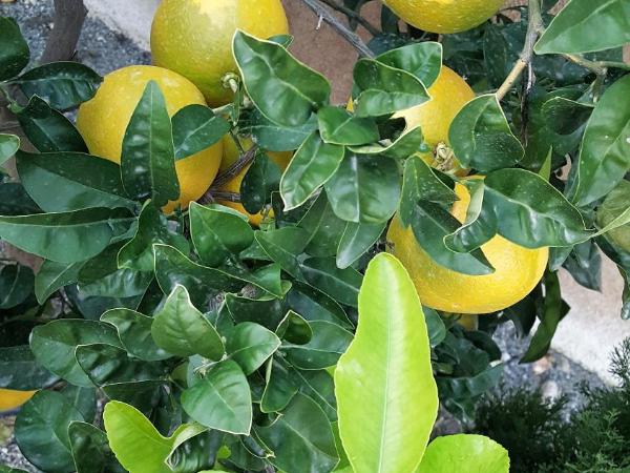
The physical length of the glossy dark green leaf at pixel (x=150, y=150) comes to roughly 64 millimetres.
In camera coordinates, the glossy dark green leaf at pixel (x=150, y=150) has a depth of 619 millimetres.
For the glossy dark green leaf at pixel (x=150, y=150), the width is 27 millimetres.
